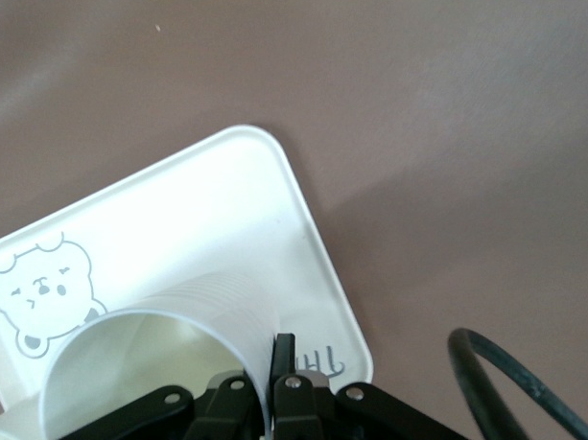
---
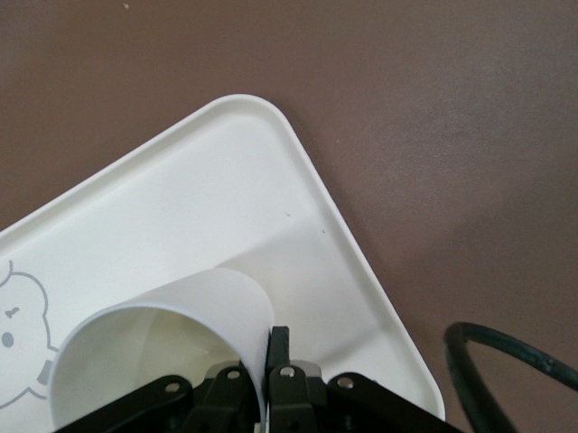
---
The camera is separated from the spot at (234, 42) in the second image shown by 0.21 m.
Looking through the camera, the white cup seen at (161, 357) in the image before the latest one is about 0.17 m away.
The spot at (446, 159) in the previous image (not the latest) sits 0.25 m from the camera.
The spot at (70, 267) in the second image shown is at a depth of 0.21 m.
